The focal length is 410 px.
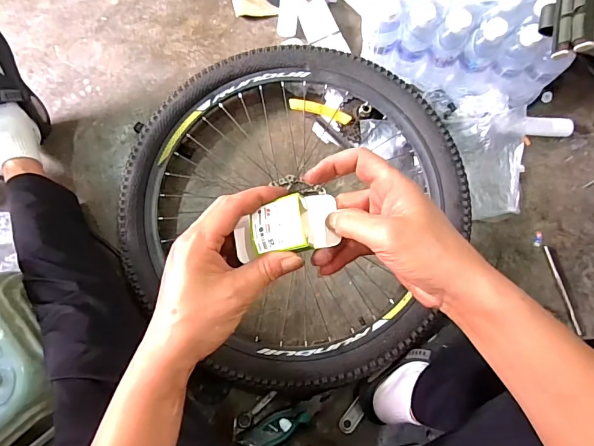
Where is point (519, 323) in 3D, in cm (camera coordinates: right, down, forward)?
(15.2, 6.8, 27.7)

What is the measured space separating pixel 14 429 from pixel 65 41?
797 mm

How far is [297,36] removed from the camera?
2.943 ft

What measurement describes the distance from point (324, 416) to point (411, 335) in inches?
8.79

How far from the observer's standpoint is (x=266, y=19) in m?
0.924

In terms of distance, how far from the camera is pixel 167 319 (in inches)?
11.60

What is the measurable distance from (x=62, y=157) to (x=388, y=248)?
82.8 cm

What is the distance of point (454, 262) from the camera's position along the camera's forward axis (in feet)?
0.926

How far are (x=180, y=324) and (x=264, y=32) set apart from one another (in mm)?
806

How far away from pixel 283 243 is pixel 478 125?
2.185 ft

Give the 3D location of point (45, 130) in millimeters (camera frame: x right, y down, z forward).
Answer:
(-531, -194, 861)

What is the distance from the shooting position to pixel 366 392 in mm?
739

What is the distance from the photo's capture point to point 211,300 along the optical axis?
294 mm

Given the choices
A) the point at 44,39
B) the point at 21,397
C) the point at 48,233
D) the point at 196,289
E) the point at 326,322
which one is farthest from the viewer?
the point at 44,39

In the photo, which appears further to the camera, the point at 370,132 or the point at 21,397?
the point at 370,132

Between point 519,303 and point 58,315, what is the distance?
1.934 feet

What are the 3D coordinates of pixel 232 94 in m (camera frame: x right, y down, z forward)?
(-0.131, -0.262, 0.827)

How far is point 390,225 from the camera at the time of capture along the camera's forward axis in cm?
28.6

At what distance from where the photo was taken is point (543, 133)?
2.761ft

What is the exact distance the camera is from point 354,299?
0.809 m

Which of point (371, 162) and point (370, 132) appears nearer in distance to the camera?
point (371, 162)

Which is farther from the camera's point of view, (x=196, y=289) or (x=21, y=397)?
(x=21, y=397)

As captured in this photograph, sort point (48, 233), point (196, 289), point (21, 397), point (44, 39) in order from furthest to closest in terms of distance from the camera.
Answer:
point (44, 39) → point (48, 233) → point (21, 397) → point (196, 289)
